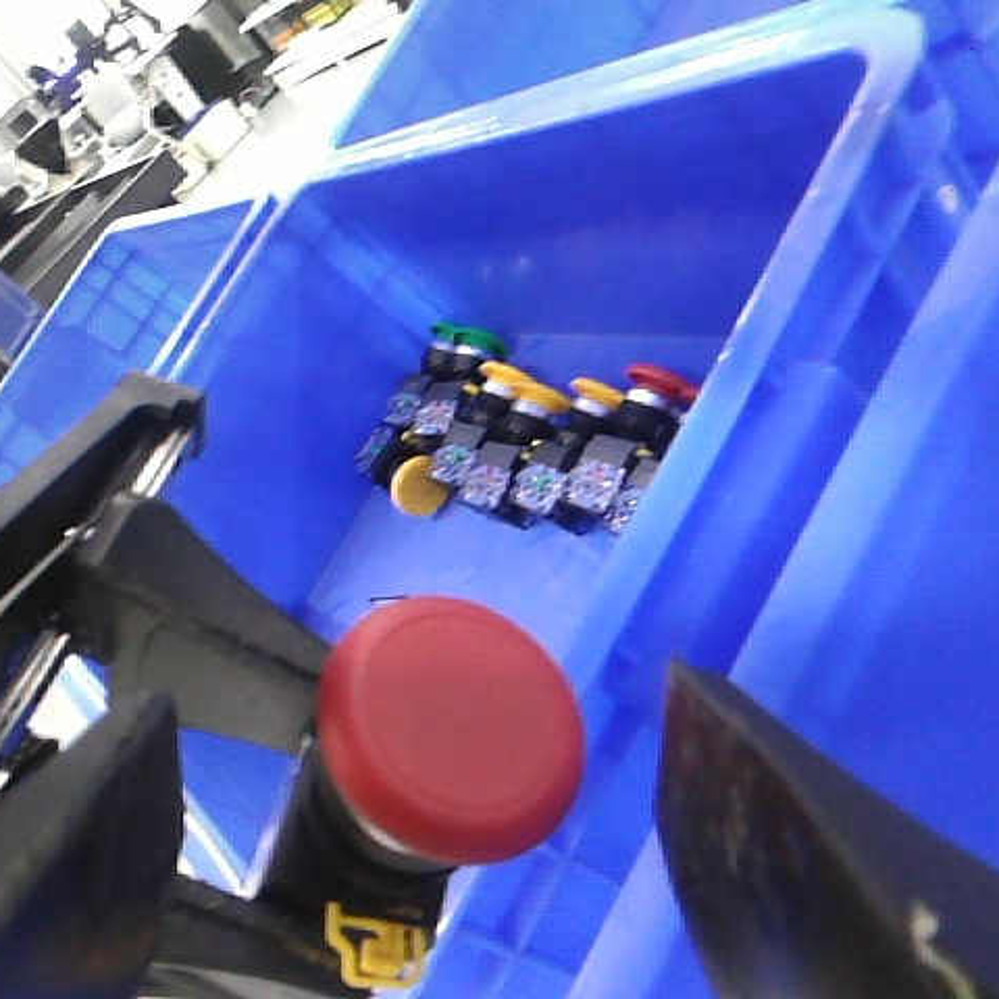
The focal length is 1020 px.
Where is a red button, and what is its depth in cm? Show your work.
Pixel: (452, 729)
Opposite edges: (336, 649), (566, 810)
Span in pixels = √((566 − 336)² + (810 − 649)²) = 281 px
Actual span ≈ 4.0 cm
Depth = focal length × actual span / span in pixels = 1020 × 4.0 / 281 = 14.5 cm
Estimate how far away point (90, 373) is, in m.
1.03
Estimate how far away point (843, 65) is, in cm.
31.6
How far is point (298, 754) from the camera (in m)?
0.20
